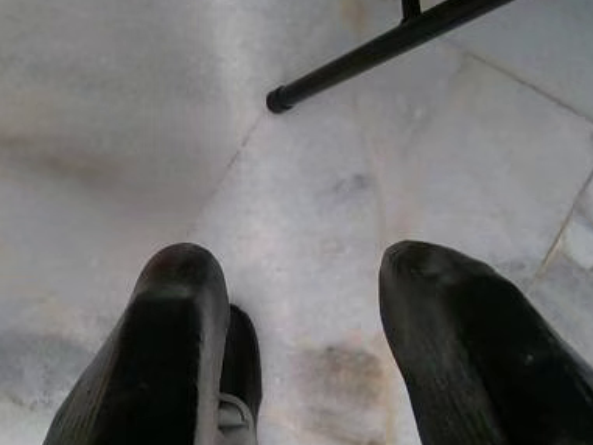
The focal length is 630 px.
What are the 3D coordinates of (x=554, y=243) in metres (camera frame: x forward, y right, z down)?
(0.675, 0.266, 0.022)

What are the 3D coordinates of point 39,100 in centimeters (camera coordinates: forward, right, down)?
(63.0, -26.8, -12.8)

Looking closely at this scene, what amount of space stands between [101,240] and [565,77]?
51.3cm

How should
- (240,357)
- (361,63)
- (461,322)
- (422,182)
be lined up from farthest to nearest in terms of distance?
(422,182) → (240,357) → (361,63) → (461,322)

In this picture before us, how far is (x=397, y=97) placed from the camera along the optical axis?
660 mm

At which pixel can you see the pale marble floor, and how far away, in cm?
(21, 122), 62.7 cm

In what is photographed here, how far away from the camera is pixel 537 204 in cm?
67.4

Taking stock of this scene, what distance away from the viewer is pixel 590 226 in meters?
0.680

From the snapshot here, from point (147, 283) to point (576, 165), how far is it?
0.677 metres

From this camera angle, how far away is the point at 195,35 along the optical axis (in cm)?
64.6

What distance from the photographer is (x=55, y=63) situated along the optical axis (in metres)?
0.634

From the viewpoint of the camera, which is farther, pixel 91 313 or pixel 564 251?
pixel 564 251

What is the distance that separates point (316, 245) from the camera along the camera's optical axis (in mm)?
644

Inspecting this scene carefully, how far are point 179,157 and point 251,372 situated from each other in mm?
228

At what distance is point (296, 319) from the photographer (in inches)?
25.16

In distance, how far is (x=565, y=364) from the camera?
6.9 cm

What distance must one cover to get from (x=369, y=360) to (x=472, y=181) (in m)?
0.213
